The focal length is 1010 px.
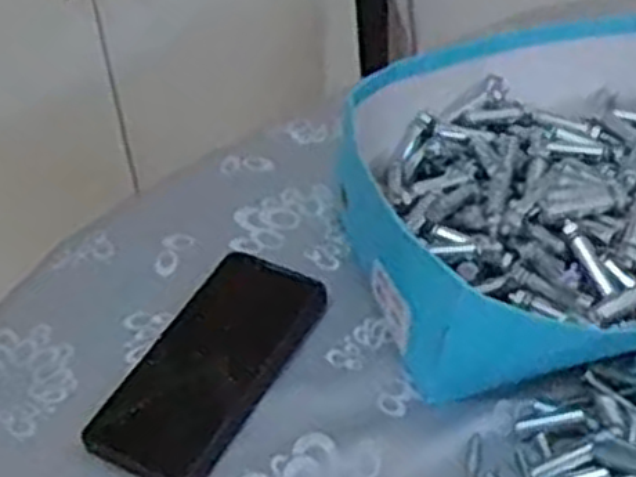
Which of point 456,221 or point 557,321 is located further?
point 456,221

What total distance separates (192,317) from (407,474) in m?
0.174

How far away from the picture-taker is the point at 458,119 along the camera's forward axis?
2.349ft

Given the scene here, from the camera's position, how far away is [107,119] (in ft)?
4.752

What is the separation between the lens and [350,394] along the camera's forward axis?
609mm

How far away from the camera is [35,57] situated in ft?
4.370

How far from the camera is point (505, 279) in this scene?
587mm

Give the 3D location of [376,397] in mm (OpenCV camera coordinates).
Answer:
(35, 95, 606)

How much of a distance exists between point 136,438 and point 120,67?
89.0cm

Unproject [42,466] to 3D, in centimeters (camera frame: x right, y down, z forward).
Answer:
(-15.6, 12.9, 58.3)

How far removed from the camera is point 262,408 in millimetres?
602

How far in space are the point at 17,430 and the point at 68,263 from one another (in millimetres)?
135

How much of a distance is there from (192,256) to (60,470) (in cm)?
17.6

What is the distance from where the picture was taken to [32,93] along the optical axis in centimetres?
136.9

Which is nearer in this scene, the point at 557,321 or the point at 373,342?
the point at 557,321

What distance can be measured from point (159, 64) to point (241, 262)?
0.794 metres

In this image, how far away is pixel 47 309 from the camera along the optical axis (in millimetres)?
661

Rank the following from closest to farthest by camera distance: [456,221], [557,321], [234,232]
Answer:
[557,321]
[456,221]
[234,232]

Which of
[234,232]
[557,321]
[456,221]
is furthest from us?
[234,232]

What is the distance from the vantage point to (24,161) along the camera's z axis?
1437 millimetres

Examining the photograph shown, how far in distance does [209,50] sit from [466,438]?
96.6cm

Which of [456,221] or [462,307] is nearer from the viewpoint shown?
[462,307]

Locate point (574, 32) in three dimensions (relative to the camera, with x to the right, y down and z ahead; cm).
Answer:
(18.9, -15.2, 73.9)
